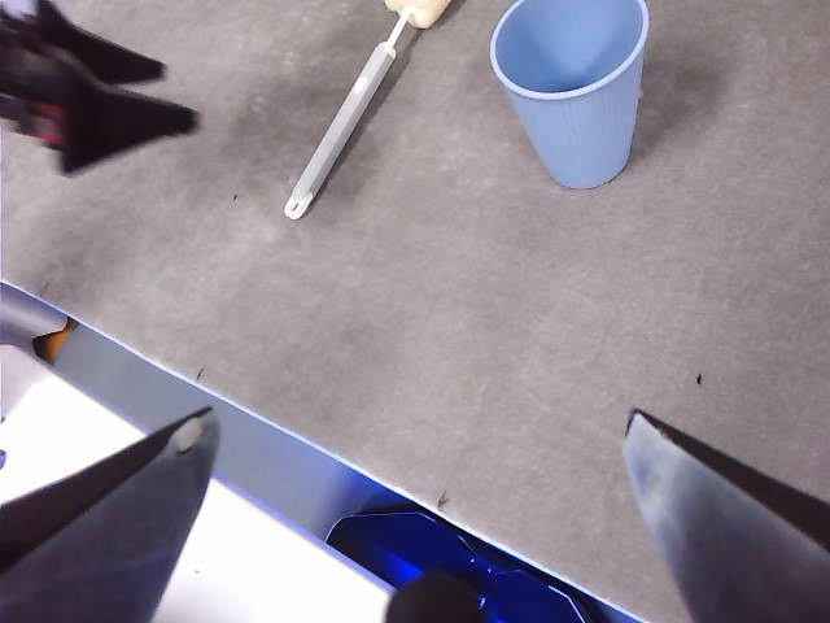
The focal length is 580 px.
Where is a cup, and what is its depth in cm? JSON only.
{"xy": [566, 57], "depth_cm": 36.1}
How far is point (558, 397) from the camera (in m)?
0.351
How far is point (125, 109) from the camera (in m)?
0.341
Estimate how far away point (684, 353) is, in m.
0.335
